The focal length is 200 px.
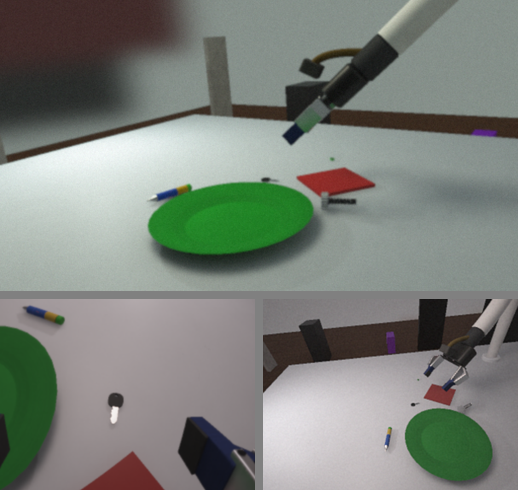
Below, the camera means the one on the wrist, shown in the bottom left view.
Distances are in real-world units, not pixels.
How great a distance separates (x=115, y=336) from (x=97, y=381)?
0.08m

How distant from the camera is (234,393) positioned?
0.27 m

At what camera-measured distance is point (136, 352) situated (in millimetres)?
270

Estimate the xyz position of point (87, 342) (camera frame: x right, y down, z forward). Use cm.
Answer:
(-5.4, -7.2, 26.6)

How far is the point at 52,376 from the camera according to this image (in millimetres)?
209

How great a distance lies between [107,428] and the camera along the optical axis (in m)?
0.21

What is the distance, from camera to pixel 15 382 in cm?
21.5

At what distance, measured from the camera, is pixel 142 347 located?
0.903 feet

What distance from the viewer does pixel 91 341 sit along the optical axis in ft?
0.88

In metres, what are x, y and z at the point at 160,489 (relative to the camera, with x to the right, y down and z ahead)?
(0.038, 0.094, 0.184)

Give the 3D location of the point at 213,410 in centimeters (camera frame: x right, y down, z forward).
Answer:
(11.4, 2.0, 24.6)

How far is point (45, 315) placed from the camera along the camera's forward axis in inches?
10.57

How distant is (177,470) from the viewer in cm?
20.3
